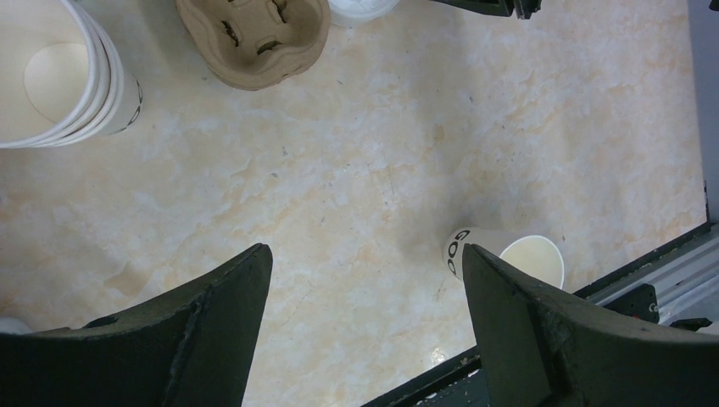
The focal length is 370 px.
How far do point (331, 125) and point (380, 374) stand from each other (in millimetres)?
296

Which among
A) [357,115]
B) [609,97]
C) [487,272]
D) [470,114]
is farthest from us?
[609,97]

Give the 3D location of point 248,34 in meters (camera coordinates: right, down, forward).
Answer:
(-0.101, -0.145, 0.311)

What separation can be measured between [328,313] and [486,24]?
0.376m

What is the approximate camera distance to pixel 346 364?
1.386ft

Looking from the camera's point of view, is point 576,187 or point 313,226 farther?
point 576,187

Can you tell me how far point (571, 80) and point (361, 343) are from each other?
42.1cm

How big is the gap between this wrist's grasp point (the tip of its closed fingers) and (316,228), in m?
0.246

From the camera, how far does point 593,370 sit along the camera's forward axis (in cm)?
6.3

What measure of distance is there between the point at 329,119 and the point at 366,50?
0.082 meters

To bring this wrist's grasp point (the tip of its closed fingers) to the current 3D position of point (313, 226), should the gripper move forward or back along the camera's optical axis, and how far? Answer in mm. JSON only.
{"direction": "forward", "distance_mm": 240}

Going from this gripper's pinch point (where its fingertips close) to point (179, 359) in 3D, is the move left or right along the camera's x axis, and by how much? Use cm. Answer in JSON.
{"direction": "left", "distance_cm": 3.9}

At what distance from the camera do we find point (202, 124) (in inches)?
13.50

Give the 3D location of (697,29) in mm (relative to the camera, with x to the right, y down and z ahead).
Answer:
(477, -251, 522)

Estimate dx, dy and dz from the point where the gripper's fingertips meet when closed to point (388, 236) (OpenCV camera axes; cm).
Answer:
(2.6, 1.9, 26.8)

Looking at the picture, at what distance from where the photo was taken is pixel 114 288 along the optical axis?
338 millimetres

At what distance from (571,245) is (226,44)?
48.6cm

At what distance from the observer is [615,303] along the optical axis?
1.766ft

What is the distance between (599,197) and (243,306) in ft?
1.766

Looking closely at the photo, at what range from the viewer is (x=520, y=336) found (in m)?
0.093

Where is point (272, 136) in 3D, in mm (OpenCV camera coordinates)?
(-92, -67, 364)

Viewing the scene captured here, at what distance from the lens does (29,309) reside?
319mm

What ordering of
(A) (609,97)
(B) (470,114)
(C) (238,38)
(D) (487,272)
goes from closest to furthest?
(D) (487,272) → (C) (238,38) → (B) (470,114) → (A) (609,97)

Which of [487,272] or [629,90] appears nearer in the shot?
[487,272]

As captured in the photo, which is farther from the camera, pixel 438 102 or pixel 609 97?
pixel 609 97

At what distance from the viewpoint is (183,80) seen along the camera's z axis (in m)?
0.333

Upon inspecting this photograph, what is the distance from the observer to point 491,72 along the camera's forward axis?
43.0cm
